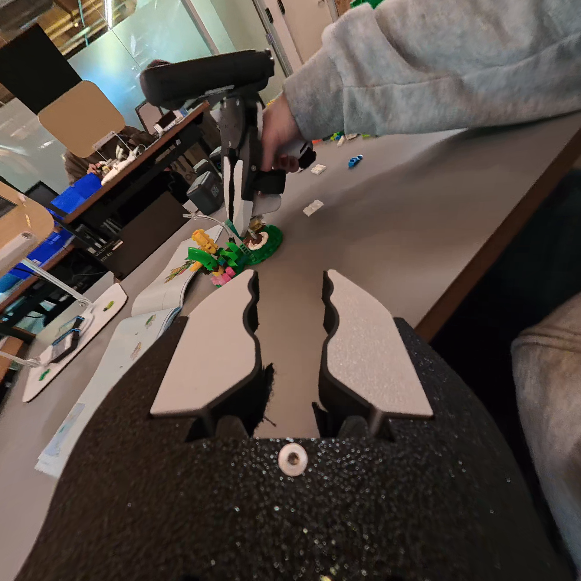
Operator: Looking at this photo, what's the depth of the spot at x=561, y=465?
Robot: Approx. 12.5 cm
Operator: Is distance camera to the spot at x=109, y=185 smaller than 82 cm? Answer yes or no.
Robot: No
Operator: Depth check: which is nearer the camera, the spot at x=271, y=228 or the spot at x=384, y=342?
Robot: The spot at x=384, y=342
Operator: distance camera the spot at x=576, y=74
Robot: Approx. 18.0 cm
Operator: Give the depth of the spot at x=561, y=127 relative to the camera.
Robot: Approx. 19.5 cm
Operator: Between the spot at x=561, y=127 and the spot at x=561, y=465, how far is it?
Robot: Approx. 24.4 cm
